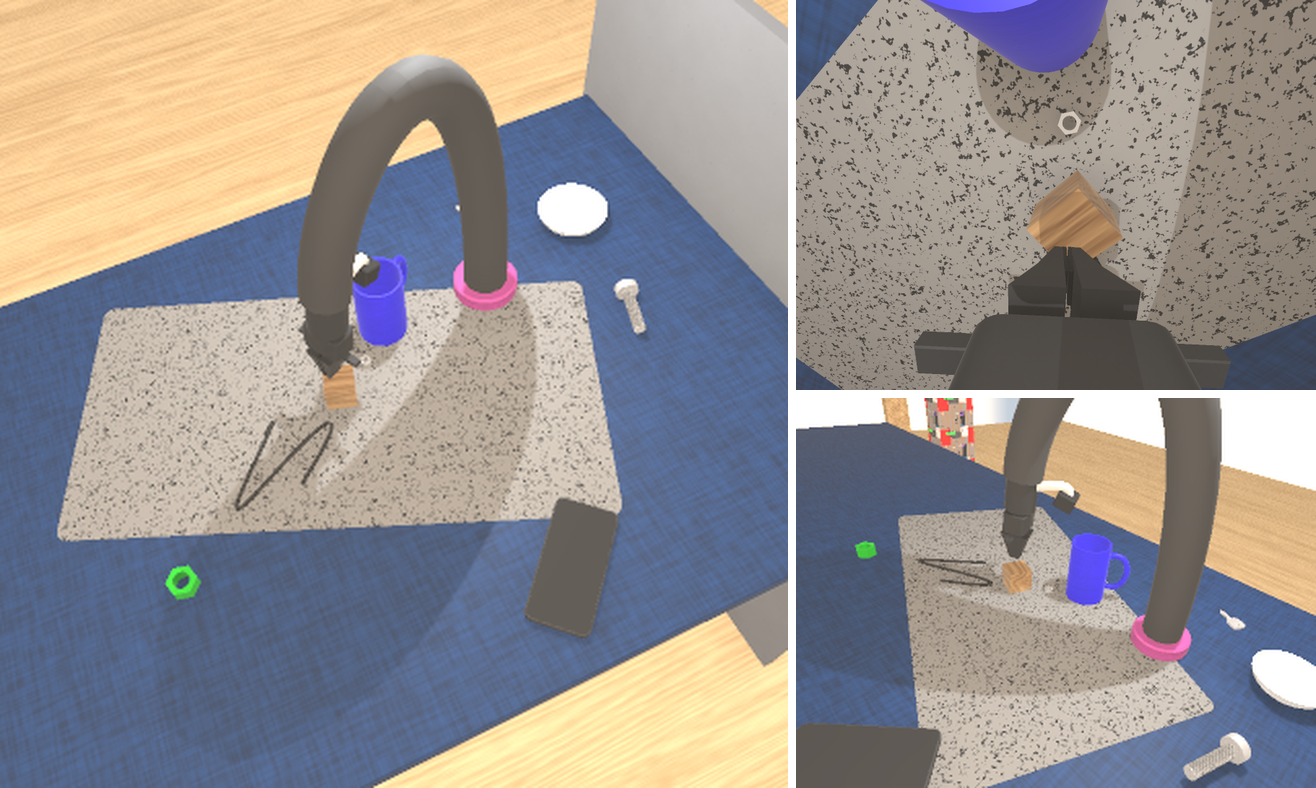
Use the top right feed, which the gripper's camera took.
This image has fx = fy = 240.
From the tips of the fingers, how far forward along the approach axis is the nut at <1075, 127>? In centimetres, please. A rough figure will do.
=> ~5 cm
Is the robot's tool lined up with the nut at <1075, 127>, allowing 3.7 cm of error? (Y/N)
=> N
